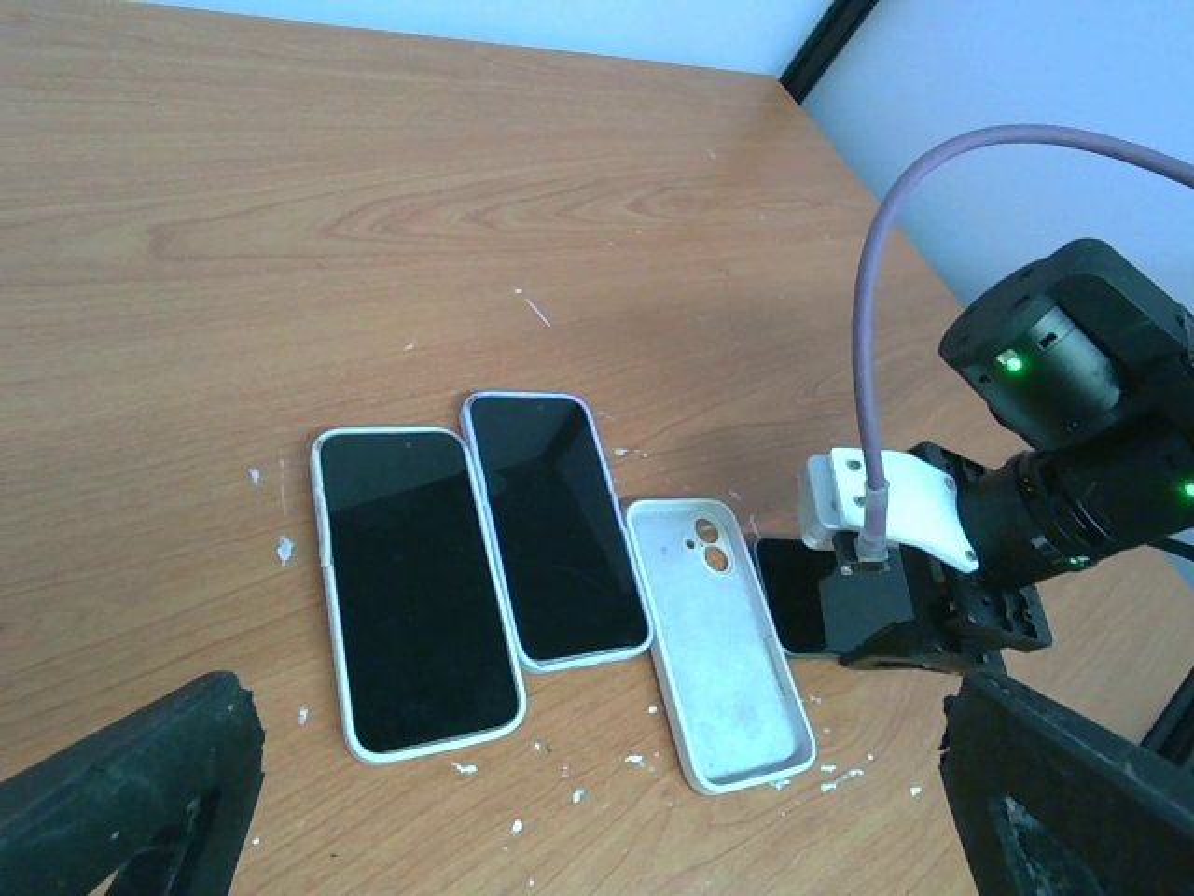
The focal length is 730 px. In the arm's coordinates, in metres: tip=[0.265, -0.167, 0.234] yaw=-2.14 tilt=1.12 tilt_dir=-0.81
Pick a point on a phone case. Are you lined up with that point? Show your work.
Phone case: pixel (735, 710)
Spot straight below the gripper: (330, 885)
Error right in the image ~ 0.182 m
Error up in the image ~ 0.085 m
Image right, in the arm's axes = (cos(yaw), sin(yaw)) = (cos(-2.14), sin(-2.14)) = (-0.539, -0.842)
Image up, in the arm's axes = (-sin(yaw), cos(yaw)) = (0.842, -0.539)
Move = error right * image right + error up * image up = 0.182 * (-0.539, -0.842) + 0.085 * (0.842, -0.539) = (-0.027, -0.199) m
Target = tip + move = (0.265, -0.167) + (-0.027, -0.199) = (0.238, -0.366) m
Distance to move = sqrt((-0.027)**2 + (-0.199)**2) = 0.201 m
Lined up (within 0.02 m)? 0.201 >= 0.02, so no
